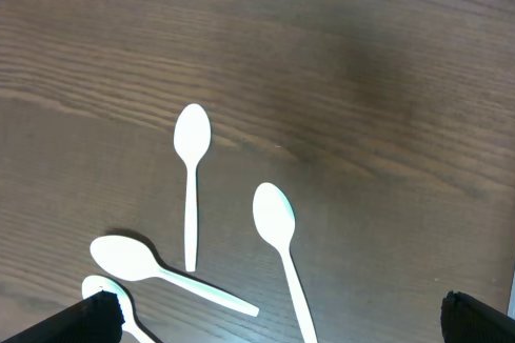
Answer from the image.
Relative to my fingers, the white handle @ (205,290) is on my left.
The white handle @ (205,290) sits 32.3 cm from the camera.
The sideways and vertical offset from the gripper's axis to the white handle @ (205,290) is 6.7 cm to the left and 15.5 cm down.
